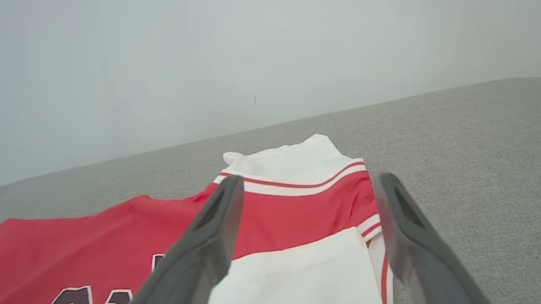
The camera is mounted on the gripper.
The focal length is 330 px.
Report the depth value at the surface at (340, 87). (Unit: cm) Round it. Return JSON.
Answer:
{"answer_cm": 64}
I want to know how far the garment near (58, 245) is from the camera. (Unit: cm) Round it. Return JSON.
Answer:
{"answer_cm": 35}
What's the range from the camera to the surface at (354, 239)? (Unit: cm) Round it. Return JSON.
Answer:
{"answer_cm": 24}
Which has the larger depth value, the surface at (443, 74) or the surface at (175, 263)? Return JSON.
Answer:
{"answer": "surface at (443, 74)"}
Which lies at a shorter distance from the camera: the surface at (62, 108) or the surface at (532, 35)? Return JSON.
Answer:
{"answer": "surface at (532, 35)"}
